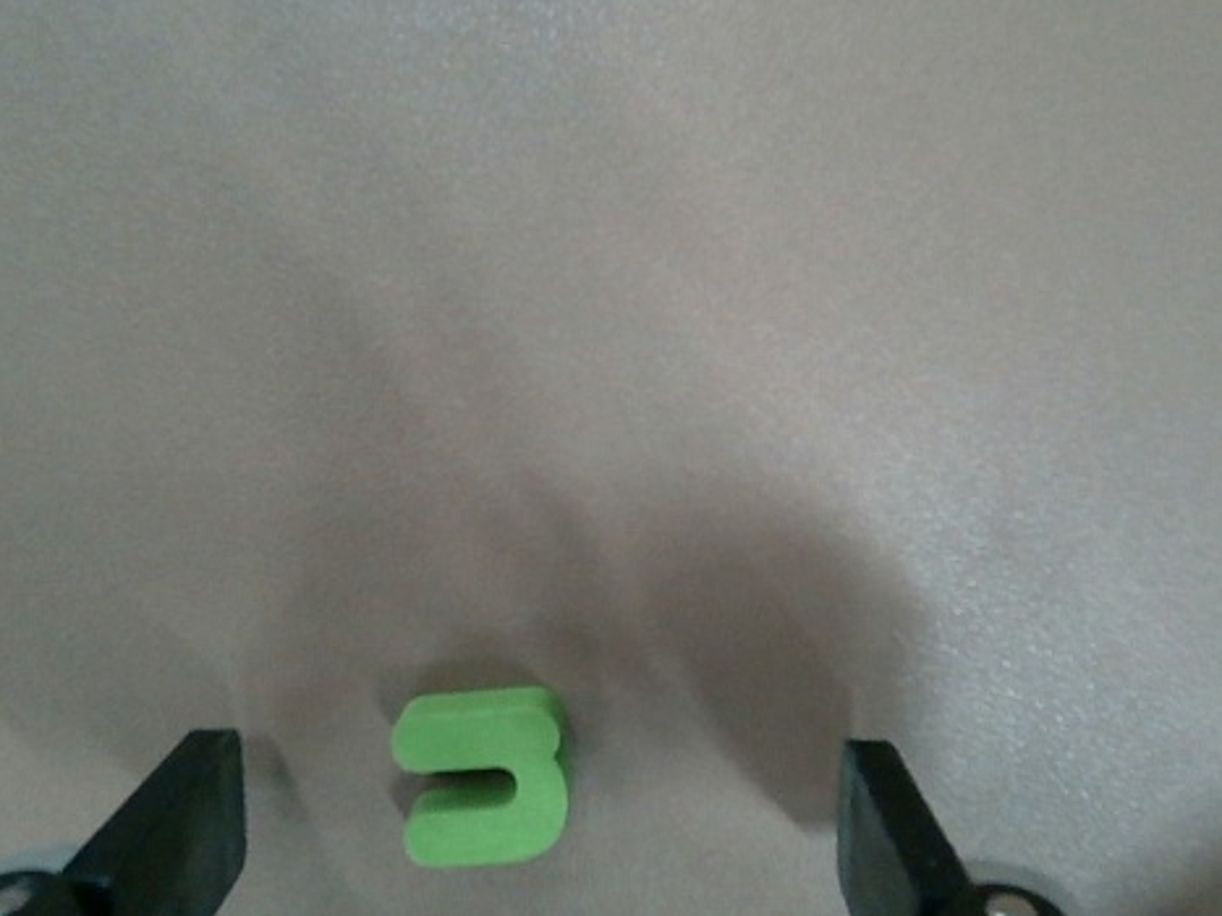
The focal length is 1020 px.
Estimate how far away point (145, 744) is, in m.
0.15
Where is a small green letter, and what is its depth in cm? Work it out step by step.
Pixel: (490, 739)
Endpoints: (475, 691), (489, 866)
Size in pixels = sqrt((489 - 475)^2 + (866 - 691)^2) = 176 px
Actual size: about 2.5 cm
Depth = focal length * actual size / size in pixels = 1020 * 2.5 / 176 = 14.5 cm
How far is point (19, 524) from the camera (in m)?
0.15
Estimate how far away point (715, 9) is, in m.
0.14
